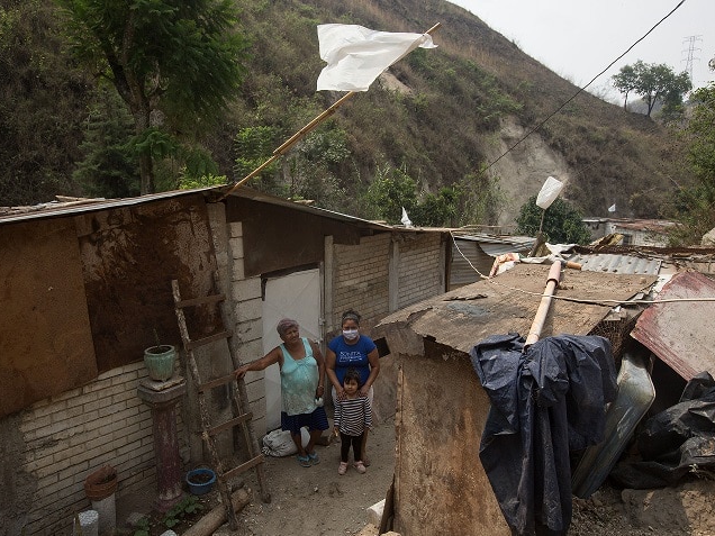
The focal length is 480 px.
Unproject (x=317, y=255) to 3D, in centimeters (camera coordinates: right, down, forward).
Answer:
(-57, -17, 677)

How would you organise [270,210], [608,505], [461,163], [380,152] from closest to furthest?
[608,505] → [270,210] → [380,152] → [461,163]

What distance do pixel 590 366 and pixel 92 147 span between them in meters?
11.3

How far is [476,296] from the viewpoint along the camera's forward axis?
3.96m

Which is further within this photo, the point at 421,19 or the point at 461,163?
the point at 421,19

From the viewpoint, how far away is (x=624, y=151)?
113ft

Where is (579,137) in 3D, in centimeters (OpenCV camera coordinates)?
(1498, -881, 3282)

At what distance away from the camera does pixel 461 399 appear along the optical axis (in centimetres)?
318

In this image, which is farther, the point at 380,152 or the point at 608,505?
the point at 380,152

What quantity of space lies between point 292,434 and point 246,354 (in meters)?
1.09

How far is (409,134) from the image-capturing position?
940 inches

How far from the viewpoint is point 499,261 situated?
5967 mm

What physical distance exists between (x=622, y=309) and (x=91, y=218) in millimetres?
4508

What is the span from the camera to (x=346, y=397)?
5.17m

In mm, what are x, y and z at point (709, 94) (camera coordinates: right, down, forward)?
(9191, -4517, 12765)

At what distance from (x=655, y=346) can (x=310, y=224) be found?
13.9 ft

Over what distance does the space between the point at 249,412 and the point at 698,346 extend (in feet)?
13.7

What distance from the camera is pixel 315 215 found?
21.1 ft

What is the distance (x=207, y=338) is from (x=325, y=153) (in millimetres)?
12017

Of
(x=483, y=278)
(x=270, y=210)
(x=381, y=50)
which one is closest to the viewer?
(x=381, y=50)

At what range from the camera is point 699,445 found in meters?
2.90

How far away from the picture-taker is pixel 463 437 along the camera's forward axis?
3180 mm

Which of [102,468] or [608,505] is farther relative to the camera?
[102,468]
